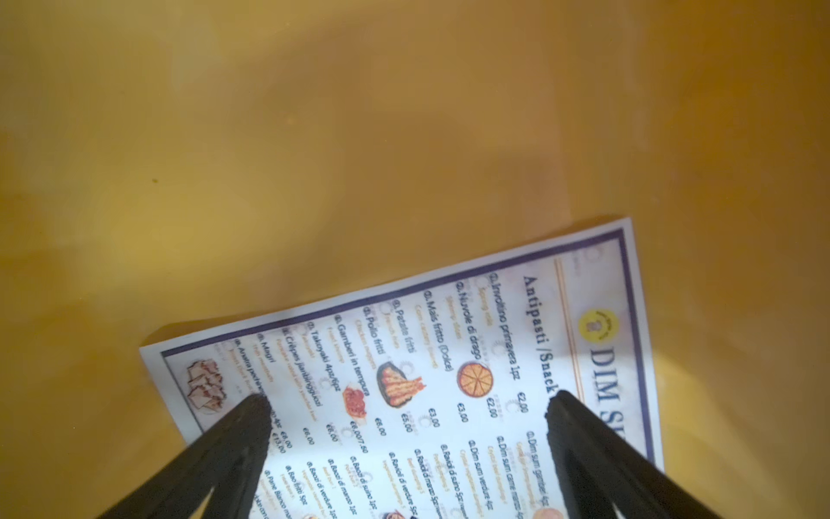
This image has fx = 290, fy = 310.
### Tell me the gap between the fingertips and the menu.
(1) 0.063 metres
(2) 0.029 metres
(2)

